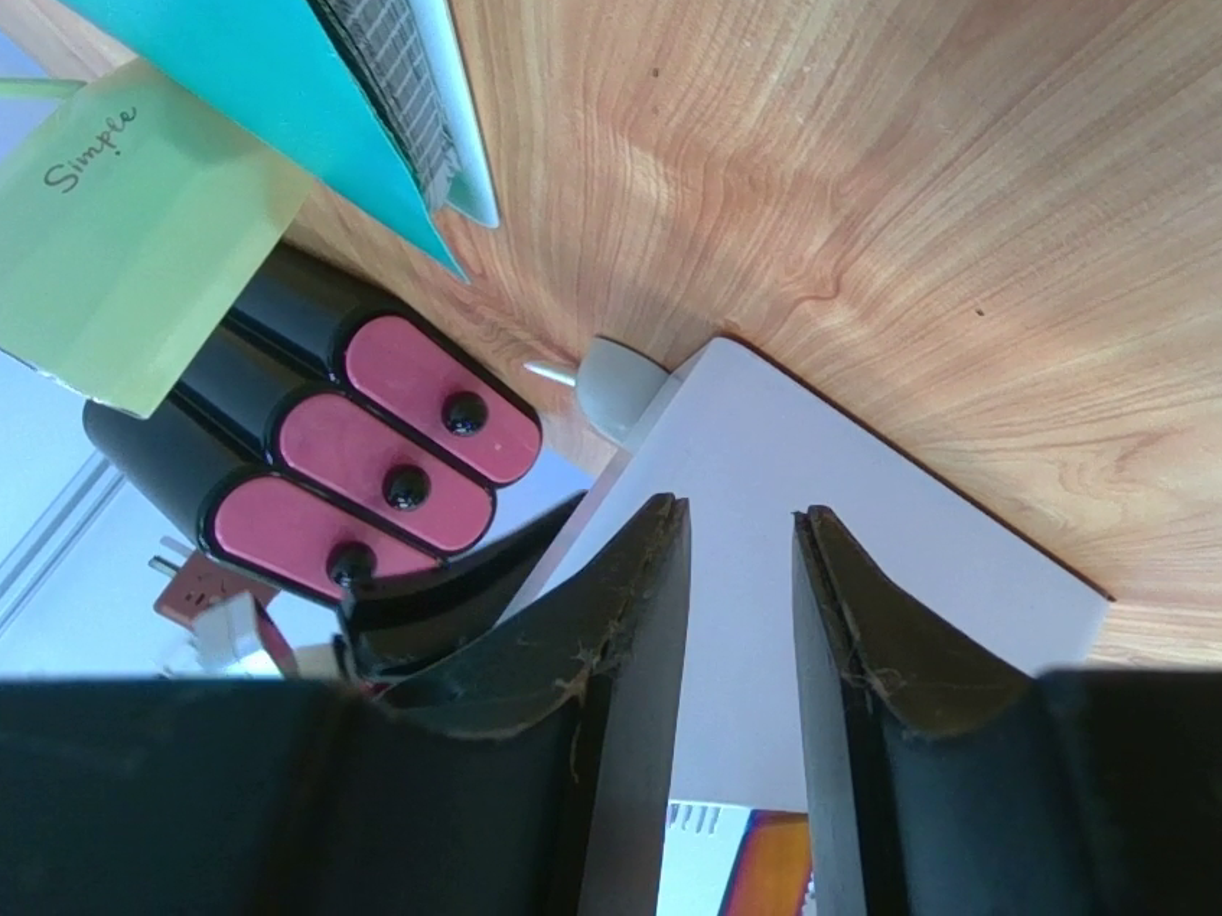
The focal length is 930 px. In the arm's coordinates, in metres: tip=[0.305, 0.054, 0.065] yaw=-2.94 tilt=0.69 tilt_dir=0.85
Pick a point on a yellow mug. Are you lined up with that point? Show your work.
Yellow mug: pixel (88, 261)
Where the gripper would land if it went straight down: (899, 250)
Error right in the picture ≈ -0.223 m
Error up in the picture ≈ -0.109 m
Picture right, in the arm's axes = (cos(yaw), sin(yaw)) = (cos(-2.94), sin(-2.94)) = (-0.980, -0.200)
Picture up, in the arm's axes = (-sin(yaw), cos(yaw)) = (0.200, -0.980)
Move = error right * picture right + error up * picture up = -0.223 * (-0.980, -0.200) + (-0.109) * (0.200, -0.980) = (0.197, 0.151) m
Target = tip + move = (0.305, 0.054) + (0.197, 0.151) = (0.502, 0.205) m
Distance to move = sqrt(0.197^2 + 0.151^2) = 0.248 m
Lined up (within 0.02 m)? 0.248 >= 0.02, so no
